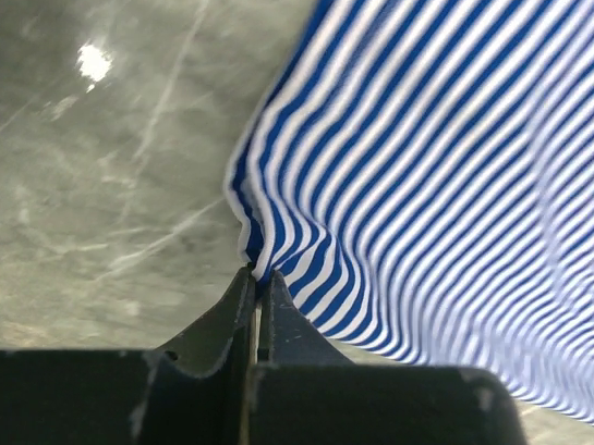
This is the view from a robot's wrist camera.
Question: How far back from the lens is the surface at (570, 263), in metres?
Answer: Roughly 0.234 metres.

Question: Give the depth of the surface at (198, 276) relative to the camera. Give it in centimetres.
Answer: The surface at (198, 276) sits about 18.2 centimetres away.

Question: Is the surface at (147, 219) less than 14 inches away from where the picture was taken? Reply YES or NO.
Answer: YES.

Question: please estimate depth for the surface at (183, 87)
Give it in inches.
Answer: Roughly 5.5 inches from the viewpoint.

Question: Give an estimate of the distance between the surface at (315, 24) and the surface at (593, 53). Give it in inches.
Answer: Roughly 4.4 inches.

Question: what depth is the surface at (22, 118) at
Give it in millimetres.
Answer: That's 132 millimetres.

